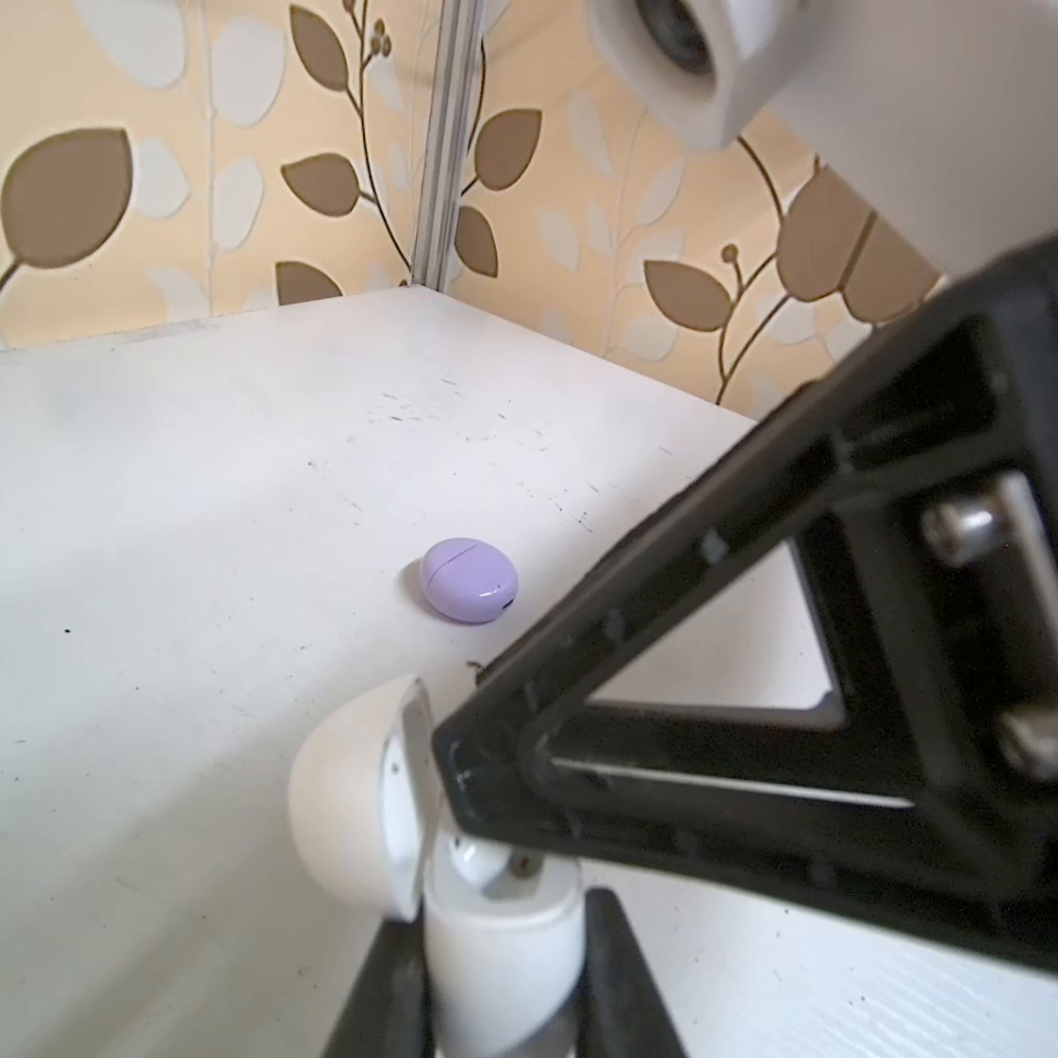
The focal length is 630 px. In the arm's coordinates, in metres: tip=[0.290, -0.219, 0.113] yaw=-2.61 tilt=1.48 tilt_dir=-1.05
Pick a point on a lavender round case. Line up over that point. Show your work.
Lavender round case: pixel (467, 579)
Spot straight below the gripper: (503, 928)
Error right in the image ≈ -0.003 m
Error up in the image ≈ 0.201 m
Image right, in the arm's axes = (cos(yaw), sin(yaw)) = (cos(-2.61), sin(-2.61)) = (-0.862, -0.507)
Image up, in the arm's axes = (-sin(yaw), cos(yaw)) = (0.507, -0.862)
Move = error right × image right + error up × image up = -0.003 × (-0.862, -0.507) + 0.201 × (0.507, -0.862) = (0.104, -0.172) m
Target = tip + move = (0.290, -0.219) + (0.104, -0.172) = (0.394, -0.391) m
Length of the move = √(0.104² + (-0.172)²) = 0.201 m
Lined up before the move (within 0.02 m)? 0.201 ≥ 0.02, so no
